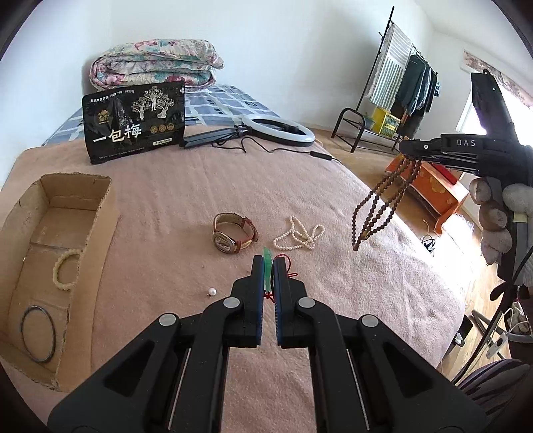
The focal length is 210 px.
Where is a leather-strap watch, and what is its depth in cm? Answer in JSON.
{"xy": [226, 244], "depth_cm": 25.0}
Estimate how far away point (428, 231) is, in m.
1.105
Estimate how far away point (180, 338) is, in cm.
6.1
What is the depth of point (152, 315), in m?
0.166
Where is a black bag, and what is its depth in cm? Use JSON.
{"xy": [134, 119], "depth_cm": 33.1}
